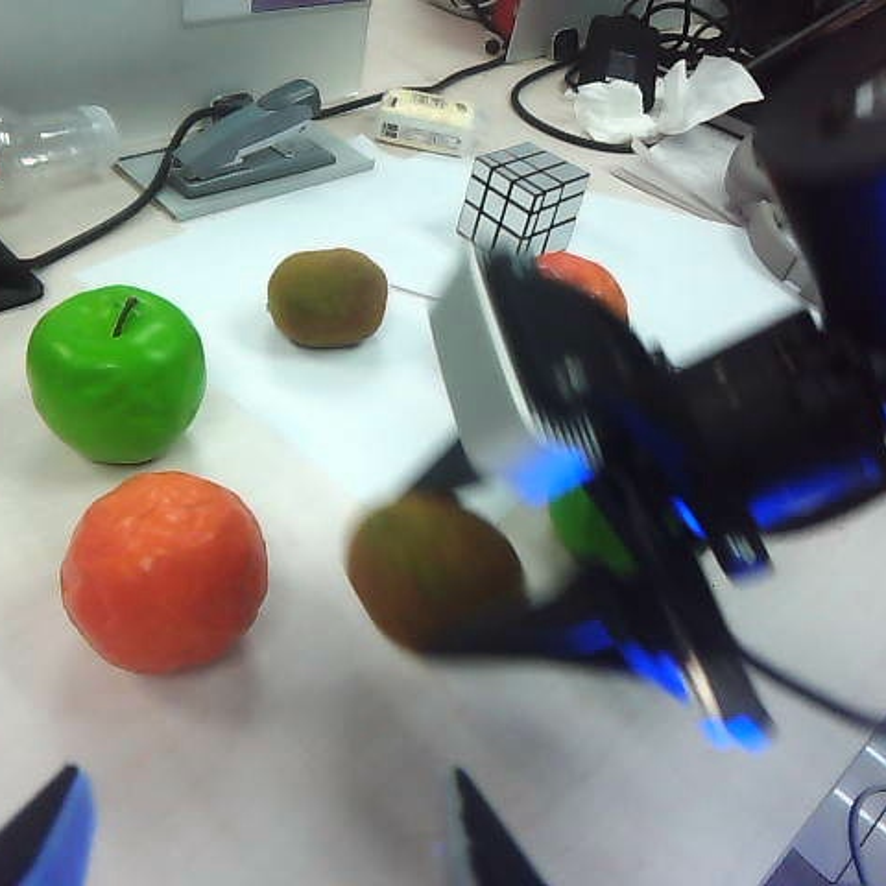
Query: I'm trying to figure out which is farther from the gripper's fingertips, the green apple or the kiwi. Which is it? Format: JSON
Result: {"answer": "kiwi"}
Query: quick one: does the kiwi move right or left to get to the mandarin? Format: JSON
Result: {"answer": "left"}
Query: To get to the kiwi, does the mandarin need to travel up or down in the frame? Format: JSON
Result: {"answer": "up"}
